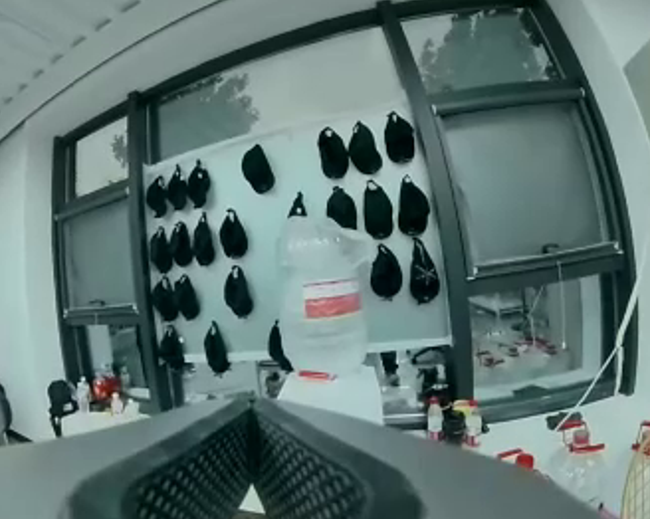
Prompt: Can you tell how far the spot at pixel column 119, row 272 is from the camera? A rough figure will do.
Response: 164 cm.

Prompt: Do you think the spot at pixel column 113, row 375 or the spot at pixel column 504, row 171 is closer to the camera?
Response: The spot at pixel column 504, row 171 is in front.

Prompt: Checking: how far is the spot at pixel column 201, row 76 from my camera right now? A rough figure will do.
Response: I'd estimate 161 cm.

Prompt: I wonder if the spot at pixel column 500, row 262 is further away from the camera than the spot at pixel column 333, row 88. Yes or no?
Response: no

Prompt: Next, the distance between the spot at pixel column 397, row 284 and the spot at pixel column 201, row 76. A rough figure will do.
Response: It comes to 169 cm.

